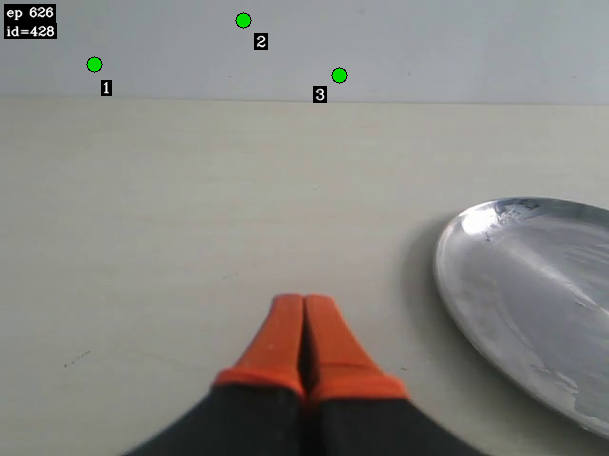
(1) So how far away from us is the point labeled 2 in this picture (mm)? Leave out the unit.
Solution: 575
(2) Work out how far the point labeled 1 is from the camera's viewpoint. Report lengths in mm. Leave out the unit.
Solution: 589
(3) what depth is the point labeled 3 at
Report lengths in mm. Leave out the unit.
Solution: 631
